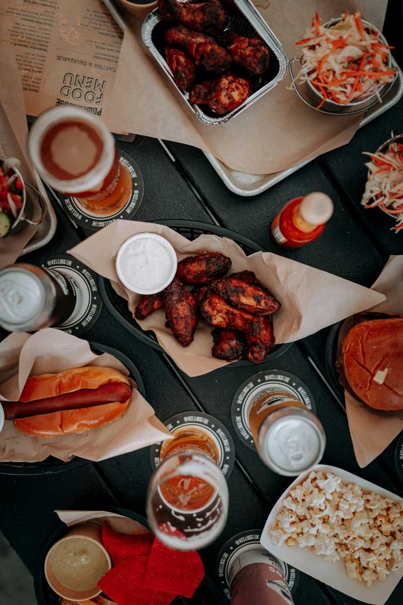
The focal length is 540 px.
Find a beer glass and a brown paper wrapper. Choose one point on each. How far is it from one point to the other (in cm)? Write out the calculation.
Beer glass: pixel (79, 158), depth ≈ 58.2 cm
Brown paper wrapper: pixel (269, 268), depth ≈ 59.9 cm
Gap across the image ≈ 23.6 cm
Depth gap = 59.9 - 58.2 = 1.7 cm
Straight-line distance = √(gap across the image² + depth gap²) = √(23.6² + 1.7²) = 23.7 cm
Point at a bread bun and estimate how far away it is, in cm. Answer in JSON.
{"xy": [70, 415], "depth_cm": 60.1}
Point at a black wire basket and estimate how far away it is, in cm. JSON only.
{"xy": [188, 233], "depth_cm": 65.6}
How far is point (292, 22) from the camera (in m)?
0.64
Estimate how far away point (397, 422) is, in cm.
62.3
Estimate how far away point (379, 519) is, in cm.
64.7
